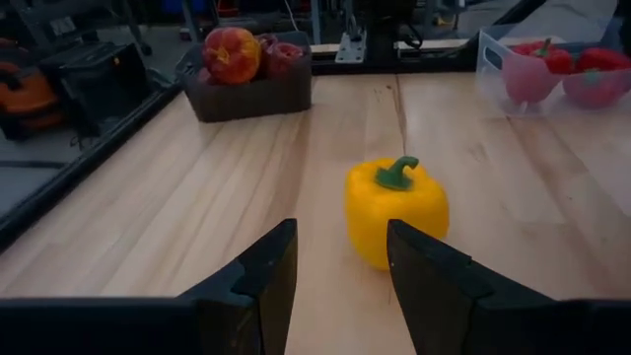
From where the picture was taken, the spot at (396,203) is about 20.9 centimetres away.
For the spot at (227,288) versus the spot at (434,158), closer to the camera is the spot at (227,288).
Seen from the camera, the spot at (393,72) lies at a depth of 56.5 centimetres.
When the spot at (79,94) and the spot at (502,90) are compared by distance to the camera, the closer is the spot at (502,90).
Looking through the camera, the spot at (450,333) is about 6.7 centimetres away.
